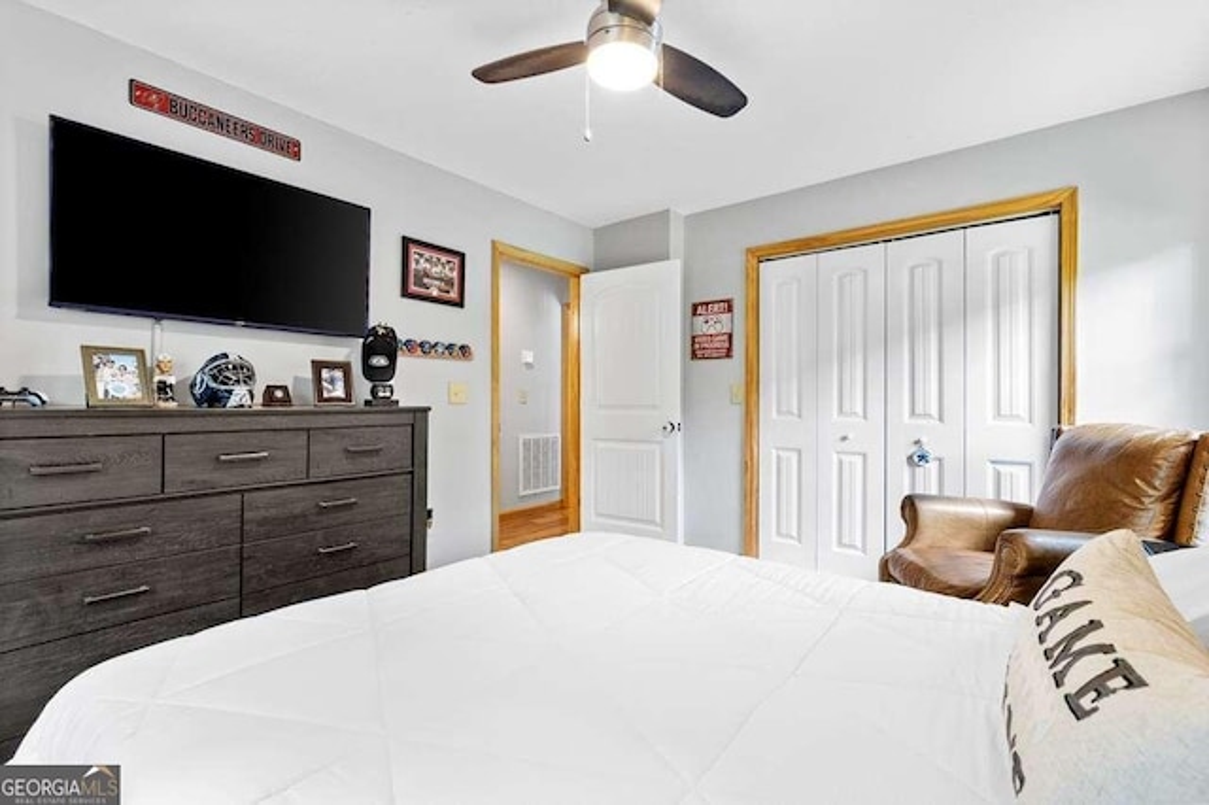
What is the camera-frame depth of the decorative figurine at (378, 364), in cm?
260.5
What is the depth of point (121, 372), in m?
1.90
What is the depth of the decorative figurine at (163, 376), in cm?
202.0
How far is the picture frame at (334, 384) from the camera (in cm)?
256.2
